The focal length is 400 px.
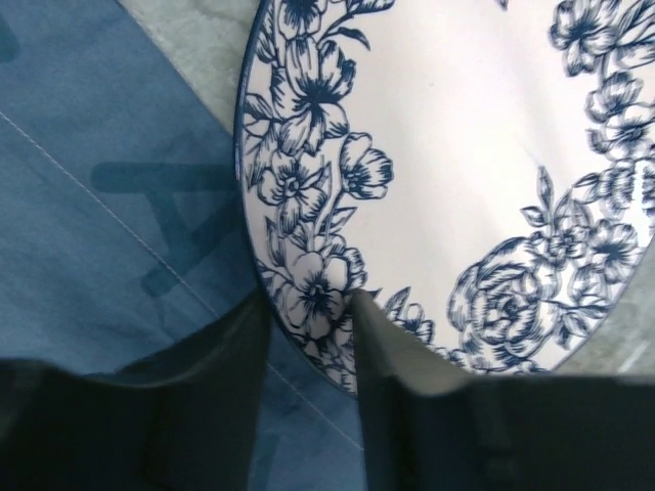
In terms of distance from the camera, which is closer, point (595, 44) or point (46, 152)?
point (46, 152)

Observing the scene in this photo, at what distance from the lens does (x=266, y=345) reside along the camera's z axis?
13.6 cm

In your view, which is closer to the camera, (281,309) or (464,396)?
(464,396)

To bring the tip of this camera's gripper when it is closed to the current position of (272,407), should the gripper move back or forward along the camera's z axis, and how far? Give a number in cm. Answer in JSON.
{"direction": "forward", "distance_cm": 2.2}

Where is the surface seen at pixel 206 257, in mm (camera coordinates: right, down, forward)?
(-45, 3, 151)

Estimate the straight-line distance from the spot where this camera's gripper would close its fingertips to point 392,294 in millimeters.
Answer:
37

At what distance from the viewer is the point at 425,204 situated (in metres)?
0.17

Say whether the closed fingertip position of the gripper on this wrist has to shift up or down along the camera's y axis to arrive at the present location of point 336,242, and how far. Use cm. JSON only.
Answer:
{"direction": "up", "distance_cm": 2.0}

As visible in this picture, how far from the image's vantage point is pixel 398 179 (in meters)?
0.16

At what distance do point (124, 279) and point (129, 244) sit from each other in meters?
0.01

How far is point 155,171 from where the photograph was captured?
0.457ft

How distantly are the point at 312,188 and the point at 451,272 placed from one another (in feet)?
0.25

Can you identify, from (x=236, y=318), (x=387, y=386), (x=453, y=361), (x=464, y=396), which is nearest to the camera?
(x=464, y=396)

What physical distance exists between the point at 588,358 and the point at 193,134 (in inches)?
10.82

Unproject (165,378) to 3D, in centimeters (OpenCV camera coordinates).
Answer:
(-2.7, 2.2, 6.7)

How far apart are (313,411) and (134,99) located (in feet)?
0.48

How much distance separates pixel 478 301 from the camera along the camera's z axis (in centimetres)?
18.4

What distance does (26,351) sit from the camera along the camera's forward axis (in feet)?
0.43

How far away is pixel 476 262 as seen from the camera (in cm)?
18.0

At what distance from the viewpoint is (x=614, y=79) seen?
0.18 metres

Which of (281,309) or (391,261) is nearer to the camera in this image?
(281,309)

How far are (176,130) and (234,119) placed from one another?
0.02 m

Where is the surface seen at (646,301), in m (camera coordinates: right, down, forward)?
(0.218, 0.036, 0.269)

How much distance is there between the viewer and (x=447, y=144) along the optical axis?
0.17 meters

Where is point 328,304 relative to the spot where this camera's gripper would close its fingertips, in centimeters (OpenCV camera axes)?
(0.7, 0.4, 0.2)

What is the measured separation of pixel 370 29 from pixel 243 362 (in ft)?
0.39

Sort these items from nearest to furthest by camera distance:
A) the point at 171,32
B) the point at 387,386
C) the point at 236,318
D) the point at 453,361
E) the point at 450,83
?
the point at 387,386, the point at 236,318, the point at 171,32, the point at 450,83, the point at 453,361
